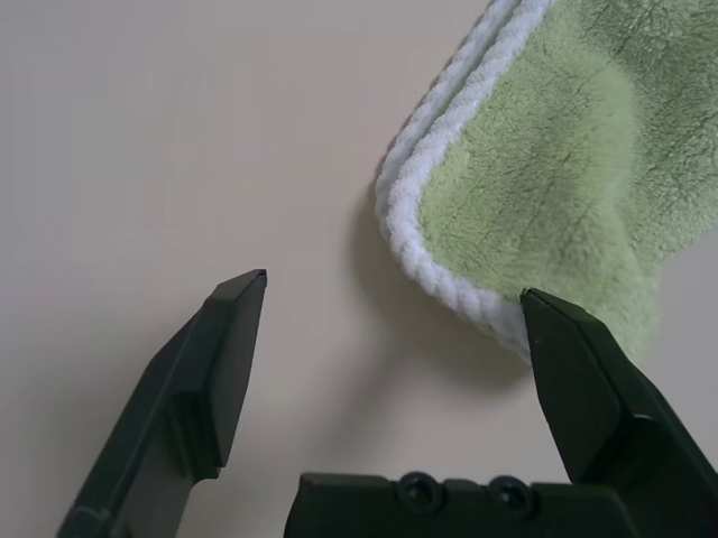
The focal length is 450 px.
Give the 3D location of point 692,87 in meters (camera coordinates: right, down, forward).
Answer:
(0.109, -0.061, 0.145)

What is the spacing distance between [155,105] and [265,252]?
6.8 cm

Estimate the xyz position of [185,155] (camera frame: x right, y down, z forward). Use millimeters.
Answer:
(-66, -45, 167)

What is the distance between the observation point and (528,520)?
57 mm

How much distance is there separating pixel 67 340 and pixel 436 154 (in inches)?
6.30

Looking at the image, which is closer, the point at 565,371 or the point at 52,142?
the point at 565,371

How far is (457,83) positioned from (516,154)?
0.04 m

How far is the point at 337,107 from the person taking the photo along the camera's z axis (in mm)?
163

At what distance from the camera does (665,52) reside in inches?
5.66

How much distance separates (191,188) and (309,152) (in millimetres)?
47

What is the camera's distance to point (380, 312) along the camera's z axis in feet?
0.57

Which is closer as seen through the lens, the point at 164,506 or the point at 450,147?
the point at 164,506

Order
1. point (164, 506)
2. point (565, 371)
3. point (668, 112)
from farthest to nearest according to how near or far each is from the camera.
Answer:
1. point (668, 112)
2. point (565, 371)
3. point (164, 506)

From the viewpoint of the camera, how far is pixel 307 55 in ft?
0.53

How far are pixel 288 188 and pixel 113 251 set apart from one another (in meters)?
0.07

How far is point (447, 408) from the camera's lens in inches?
6.93

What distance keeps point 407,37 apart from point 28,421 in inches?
8.35

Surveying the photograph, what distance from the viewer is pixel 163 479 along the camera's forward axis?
7.1 centimetres

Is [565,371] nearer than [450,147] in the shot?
Yes

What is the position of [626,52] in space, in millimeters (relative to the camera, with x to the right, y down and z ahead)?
(89, -74, 146)

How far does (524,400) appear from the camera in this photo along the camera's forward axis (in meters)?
0.17

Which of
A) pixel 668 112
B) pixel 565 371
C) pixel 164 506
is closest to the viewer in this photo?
pixel 164 506

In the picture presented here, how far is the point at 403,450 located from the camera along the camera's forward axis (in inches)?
7.03
